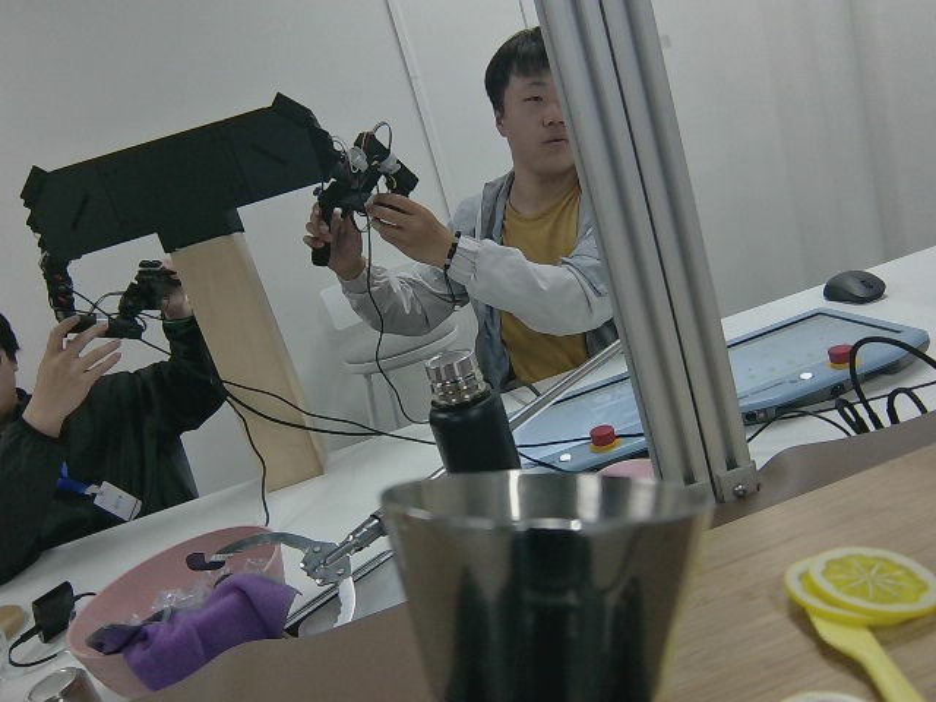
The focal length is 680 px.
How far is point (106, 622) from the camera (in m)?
0.65
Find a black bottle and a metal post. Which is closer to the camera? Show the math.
Black bottle: pixel (470, 424), depth ≈ 59.6 cm
Metal post: pixel (603, 43), depth ≈ 39.9 cm
Comparison: 39.9 < 59.6
Closer to the camera: metal post
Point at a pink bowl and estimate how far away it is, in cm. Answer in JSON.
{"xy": [132, 593], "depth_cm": 68.6}
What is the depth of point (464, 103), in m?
2.24
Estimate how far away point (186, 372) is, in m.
1.30
